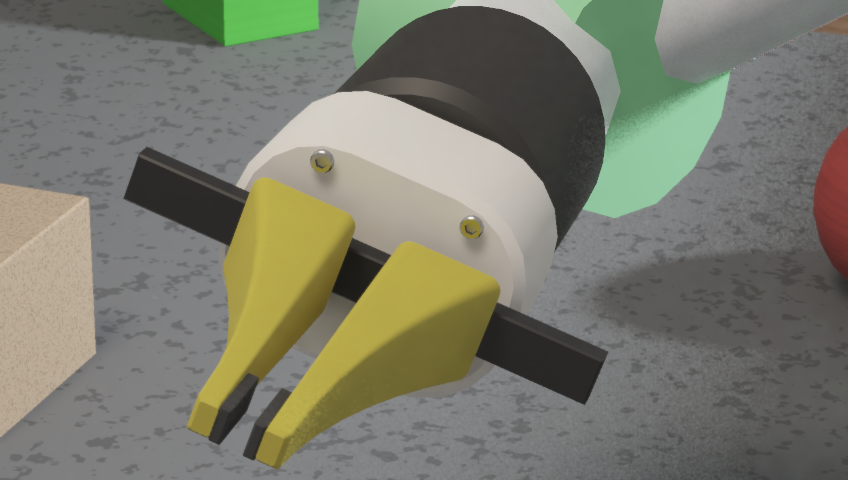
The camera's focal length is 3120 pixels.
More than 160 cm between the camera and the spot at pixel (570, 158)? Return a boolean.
False

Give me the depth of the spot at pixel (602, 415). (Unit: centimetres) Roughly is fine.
101 cm.

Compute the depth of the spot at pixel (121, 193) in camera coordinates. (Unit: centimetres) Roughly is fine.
119 cm.

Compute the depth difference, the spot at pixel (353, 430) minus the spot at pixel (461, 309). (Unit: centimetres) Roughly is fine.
38 cm.

